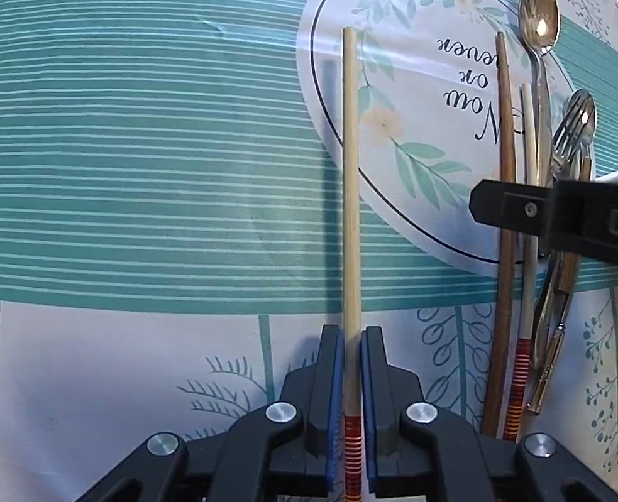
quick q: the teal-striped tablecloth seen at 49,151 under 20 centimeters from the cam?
yep
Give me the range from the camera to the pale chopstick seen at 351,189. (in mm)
137 millimeters.
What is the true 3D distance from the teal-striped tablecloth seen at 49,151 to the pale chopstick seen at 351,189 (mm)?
It's about 117 millimeters.
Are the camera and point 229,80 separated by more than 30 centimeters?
nope
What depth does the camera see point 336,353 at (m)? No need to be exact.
About 0.10 meters from the camera.
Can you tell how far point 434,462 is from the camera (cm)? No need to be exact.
Roughly 6 centimeters.
